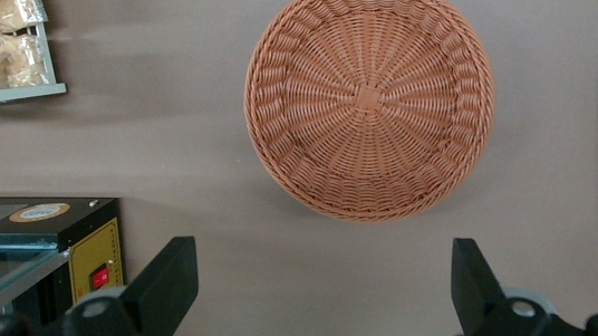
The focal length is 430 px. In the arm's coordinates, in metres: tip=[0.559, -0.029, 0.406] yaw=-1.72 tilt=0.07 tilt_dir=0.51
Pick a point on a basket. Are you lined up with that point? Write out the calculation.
Basket: at (369, 96)
Where the gripper would land: (362, 113)
Offset right in the picture ≈ 0.009 m
Offset up in the picture ≈ 0.022 m
Picture right, in the arm's axes = (cos(yaw), sin(yaw)) = (cos(-1.72), sin(-1.72)) = (-0.149, -0.989)
Picture up, in the arm's axes = (-sin(yaw), cos(yaw)) = (0.989, -0.149)
Move = offset right × picture right + offset up × picture up = 0.009 × (-0.149, -0.989) + 0.022 × (0.989, -0.149) = (0.020, -0.012) m
Goal = tip + move = (0.559, -0.029) + (0.020, -0.012) = (0.579, -0.041) m
Distance to move = √(0.020² + (-0.012)²) = 0.023 m
Lined up (within 0.02 m)? 0.023 ≥ 0.02, so no
